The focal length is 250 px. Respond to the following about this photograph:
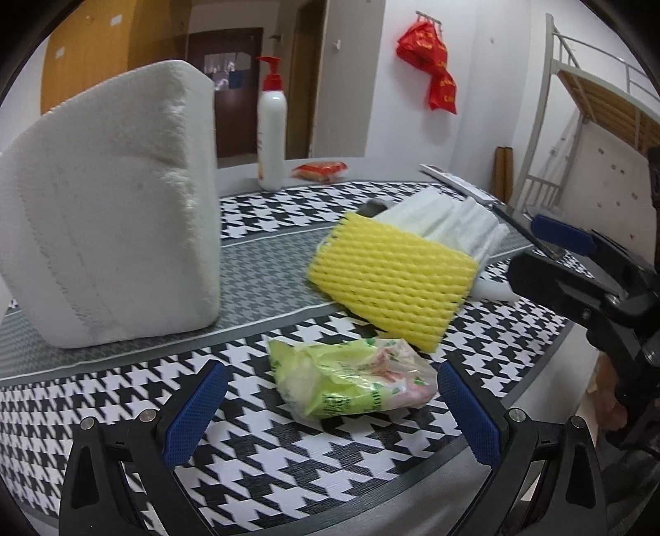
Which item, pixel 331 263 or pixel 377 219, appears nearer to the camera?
pixel 331 263

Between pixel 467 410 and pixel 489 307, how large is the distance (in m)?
0.153

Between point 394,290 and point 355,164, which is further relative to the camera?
point 355,164

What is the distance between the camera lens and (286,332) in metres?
0.165

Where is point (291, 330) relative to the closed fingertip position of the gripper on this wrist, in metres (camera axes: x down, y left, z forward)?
(-0.005, 0.027, 0.037)

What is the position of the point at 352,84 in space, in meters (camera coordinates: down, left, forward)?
(-1.232, -0.126, 1.182)

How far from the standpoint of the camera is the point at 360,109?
1208mm

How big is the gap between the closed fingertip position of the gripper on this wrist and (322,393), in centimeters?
3.0

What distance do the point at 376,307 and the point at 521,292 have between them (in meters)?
0.097

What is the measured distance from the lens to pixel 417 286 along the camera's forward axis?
0.159m

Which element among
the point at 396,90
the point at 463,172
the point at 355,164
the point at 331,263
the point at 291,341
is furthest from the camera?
the point at 463,172

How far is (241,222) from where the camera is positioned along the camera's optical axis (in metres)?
0.267

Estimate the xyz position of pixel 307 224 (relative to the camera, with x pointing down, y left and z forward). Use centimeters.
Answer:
(-6.9, 2.6, 27.4)

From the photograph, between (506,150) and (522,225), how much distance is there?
2109 mm

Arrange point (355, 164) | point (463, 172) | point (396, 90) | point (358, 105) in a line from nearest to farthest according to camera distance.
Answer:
point (355, 164)
point (396, 90)
point (358, 105)
point (463, 172)

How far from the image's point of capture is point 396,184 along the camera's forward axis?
0.410 m

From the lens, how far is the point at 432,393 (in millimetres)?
117

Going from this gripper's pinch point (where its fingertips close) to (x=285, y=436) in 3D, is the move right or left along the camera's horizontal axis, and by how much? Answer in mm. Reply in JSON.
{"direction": "left", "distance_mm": 24}

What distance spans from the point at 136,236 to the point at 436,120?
1.760 metres

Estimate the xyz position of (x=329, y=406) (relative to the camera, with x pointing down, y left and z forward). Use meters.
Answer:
(0.053, 0.001, 0.102)

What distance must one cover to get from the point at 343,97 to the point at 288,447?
178.2cm

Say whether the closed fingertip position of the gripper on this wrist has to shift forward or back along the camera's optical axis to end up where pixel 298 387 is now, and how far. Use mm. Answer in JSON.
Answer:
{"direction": "back", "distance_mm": 24}

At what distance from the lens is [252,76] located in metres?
2.476

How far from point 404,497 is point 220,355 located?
5.35 inches

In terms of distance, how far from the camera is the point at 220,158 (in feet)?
10.198

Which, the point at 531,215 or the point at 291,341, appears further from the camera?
the point at 531,215

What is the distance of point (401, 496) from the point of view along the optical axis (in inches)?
3.62
